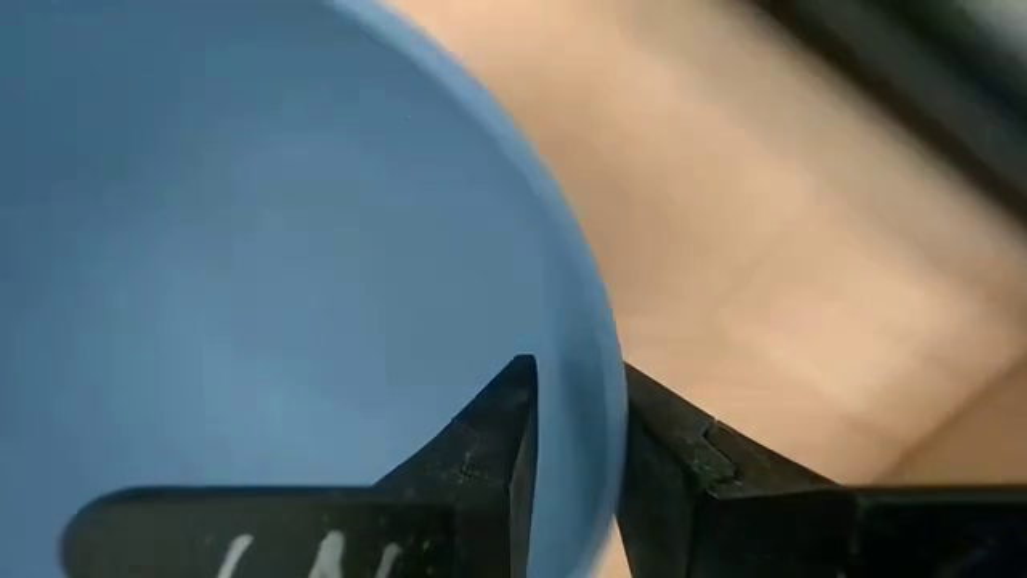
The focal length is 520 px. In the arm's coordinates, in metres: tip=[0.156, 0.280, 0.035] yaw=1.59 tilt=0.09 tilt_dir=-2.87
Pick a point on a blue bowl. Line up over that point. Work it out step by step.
Blue bowl: pixel (294, 251)
Going straight down, the gripper lands at: (565, 384)
Offset right in the picture ≈ -0.068 m
Offset up in the picture ≈ 0.024 m
Picture right, in the arm's axes = (cos(yaw), sin(yaw)) = (cos(1.59), sin(1.59)) = (-0.019, 1.000)
Picture up, in the arm's axes = (-sin(yaw), cos(yaw)) = (-1.000, -0.019)
Move = offset right × picture right + offset up × picture up = -0.068 × (-0.019, 1.000) + 0.024 × (-1.000, -0.019) = (-0.023, -0.068) m
Target = tip + move = (0.156, 0.280) + (-0.023, -0.068) = (0.133, 0.212) m
Length of the move = √((-0.023)² + (-0.068)²) = 0.072 m
Lined up before the move (within 0.02 m)? 0.072 ≥ 0.02, so no
